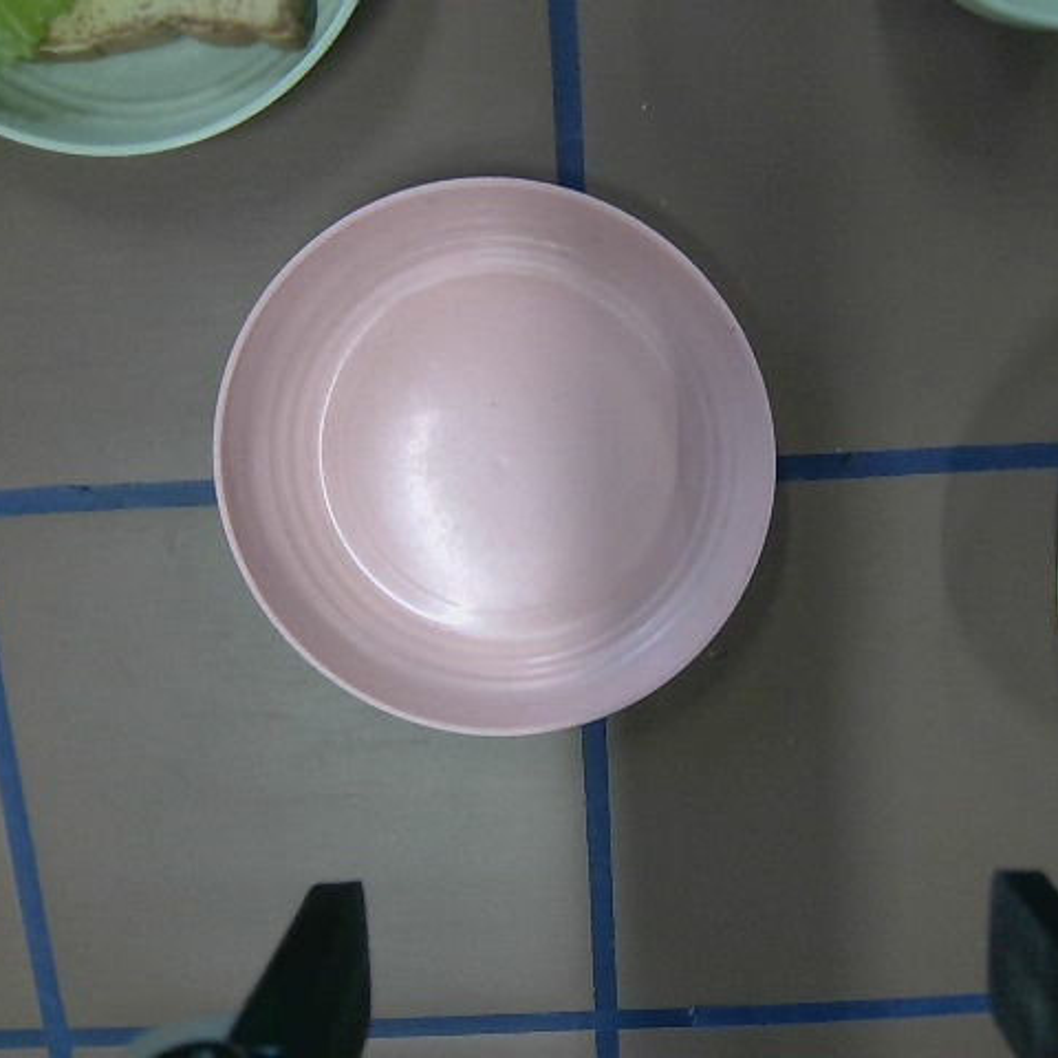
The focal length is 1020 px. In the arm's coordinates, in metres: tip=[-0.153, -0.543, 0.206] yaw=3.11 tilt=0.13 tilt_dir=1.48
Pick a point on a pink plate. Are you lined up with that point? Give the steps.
Pink plate: at (494, 457)
Going straight down, the gripper lands at: (629, 543)
Error right in the picture ≈ -0.050 m
Error up in the picture ≈ 0.032 m
Picture right, in the arm's axes = (cos(yaw), sin(yaw)) = (cos(3.11), sin(3.11)) = (-1.000, 0.032)
Picture up, in the arm's axes = (-sin(yaw), cos(yaw)) = (-0.032, -1.000)
Move = error right × picture right + error up × picture up = -0.050 × (-1.000, 0.032) + 0.032 × (-0.032, -1.000) = (0.049, -0.034) m
Target = tip + move = (-0.153, -0.543) + (0.049, -0.034) = (-0.104, -0.577) m
Distance to move = √(0.049² + (-0.034)²) = 0.060 m
Lined up (within 0.02 m)? 0.060 ≥ 0.02, so no
